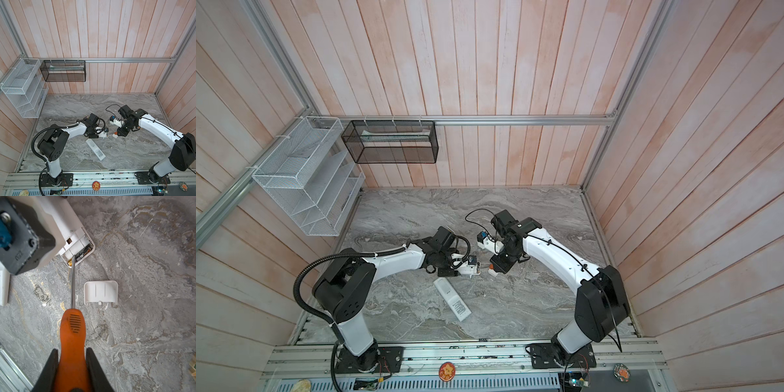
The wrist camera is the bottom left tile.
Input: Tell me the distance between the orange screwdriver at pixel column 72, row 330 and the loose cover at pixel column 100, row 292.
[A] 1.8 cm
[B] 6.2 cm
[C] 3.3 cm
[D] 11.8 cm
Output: [D] 11.8 cm
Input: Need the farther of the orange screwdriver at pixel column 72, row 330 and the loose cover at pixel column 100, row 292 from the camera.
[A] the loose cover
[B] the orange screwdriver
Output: [A] the loose cover
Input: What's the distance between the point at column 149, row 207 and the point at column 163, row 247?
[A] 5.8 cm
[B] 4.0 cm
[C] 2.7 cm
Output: [A] 5.8 cm
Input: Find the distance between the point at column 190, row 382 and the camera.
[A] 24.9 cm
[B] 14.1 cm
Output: [A] 24.9 cm
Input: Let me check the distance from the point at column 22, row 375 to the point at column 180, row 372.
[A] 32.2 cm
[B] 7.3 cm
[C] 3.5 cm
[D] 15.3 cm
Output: [A] 32.2 cm
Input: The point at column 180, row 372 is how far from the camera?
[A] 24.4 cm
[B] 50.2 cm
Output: [A] 24.4 cm
